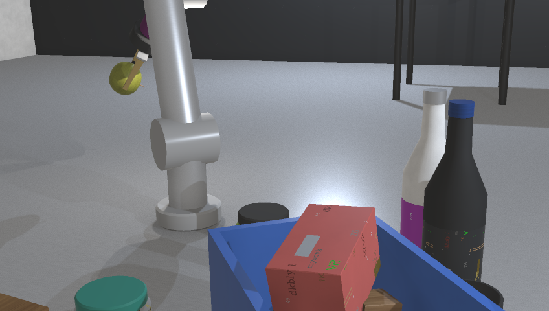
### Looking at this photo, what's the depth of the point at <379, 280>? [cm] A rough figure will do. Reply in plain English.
Roughly 73 cm.

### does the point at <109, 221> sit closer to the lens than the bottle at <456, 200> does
no

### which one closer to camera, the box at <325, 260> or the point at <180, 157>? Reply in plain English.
I'd say the box at <325, 260>.

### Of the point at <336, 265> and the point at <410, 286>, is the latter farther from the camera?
yes

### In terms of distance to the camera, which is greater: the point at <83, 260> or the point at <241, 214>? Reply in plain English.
Looks like the point at <83, 260>.

